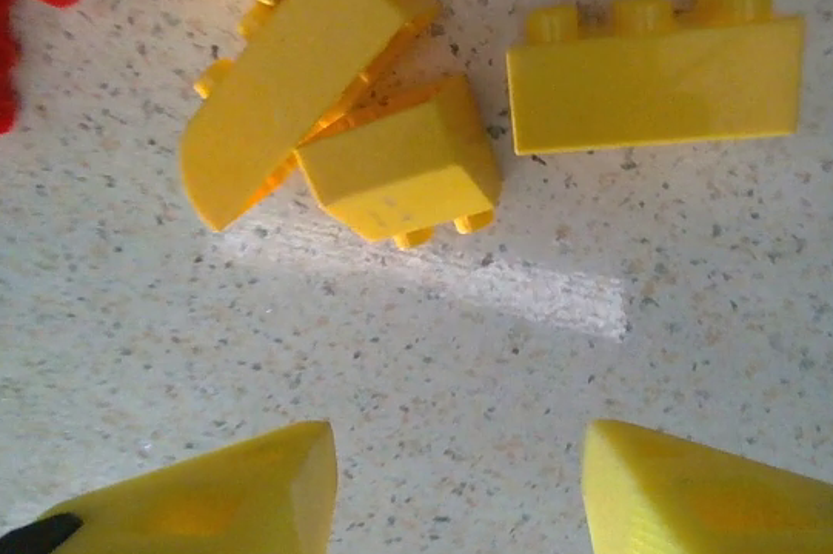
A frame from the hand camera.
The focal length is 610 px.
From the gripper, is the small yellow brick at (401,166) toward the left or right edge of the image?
left
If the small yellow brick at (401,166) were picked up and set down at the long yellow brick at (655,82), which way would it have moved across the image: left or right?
right
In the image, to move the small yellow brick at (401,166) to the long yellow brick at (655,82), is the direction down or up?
up
